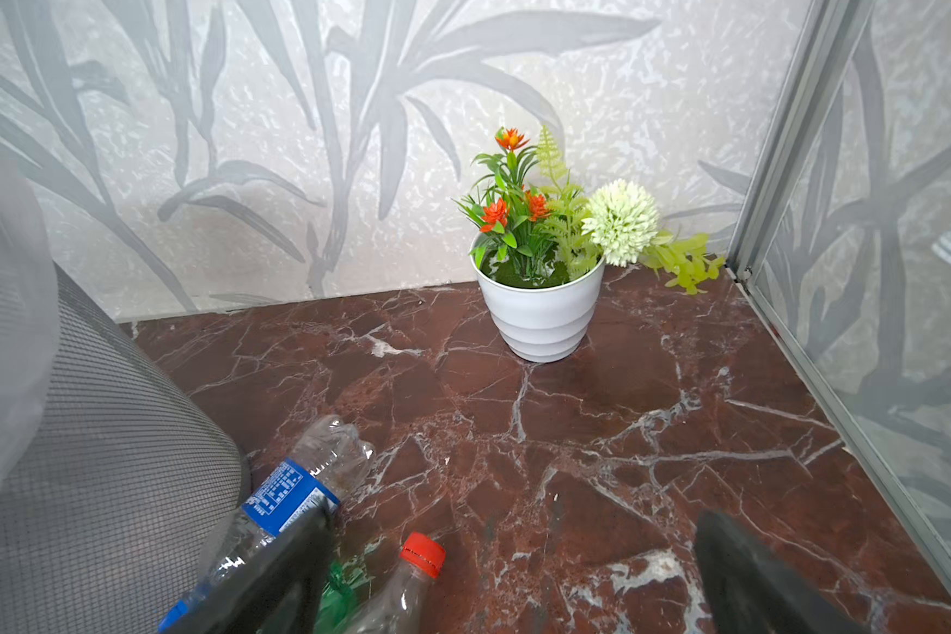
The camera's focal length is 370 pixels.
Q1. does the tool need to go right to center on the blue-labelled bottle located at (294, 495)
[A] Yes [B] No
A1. B

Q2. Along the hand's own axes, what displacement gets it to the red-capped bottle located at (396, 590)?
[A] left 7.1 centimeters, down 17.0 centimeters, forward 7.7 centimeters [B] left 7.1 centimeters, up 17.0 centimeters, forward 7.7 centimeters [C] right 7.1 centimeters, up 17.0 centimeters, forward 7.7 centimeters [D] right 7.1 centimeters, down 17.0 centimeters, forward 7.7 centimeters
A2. A

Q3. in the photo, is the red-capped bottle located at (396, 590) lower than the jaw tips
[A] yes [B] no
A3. A

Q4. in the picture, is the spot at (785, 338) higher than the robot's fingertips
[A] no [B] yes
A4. B

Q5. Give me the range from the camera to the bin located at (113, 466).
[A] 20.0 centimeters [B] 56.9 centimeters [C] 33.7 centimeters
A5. A

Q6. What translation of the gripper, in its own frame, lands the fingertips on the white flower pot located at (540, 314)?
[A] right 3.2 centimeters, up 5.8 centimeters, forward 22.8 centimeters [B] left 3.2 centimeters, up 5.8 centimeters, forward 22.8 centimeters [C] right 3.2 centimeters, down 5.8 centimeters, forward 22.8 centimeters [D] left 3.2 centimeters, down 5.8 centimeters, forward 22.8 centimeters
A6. C

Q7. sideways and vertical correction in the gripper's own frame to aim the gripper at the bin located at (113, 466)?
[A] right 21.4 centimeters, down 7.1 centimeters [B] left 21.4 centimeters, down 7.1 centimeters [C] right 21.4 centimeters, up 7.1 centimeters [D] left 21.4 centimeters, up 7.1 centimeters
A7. B

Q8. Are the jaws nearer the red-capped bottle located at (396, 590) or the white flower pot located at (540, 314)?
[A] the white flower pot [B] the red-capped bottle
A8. B

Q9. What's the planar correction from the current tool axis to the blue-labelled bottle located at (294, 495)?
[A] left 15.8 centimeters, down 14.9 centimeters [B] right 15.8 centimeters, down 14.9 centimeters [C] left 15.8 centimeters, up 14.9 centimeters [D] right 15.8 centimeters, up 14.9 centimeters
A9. A

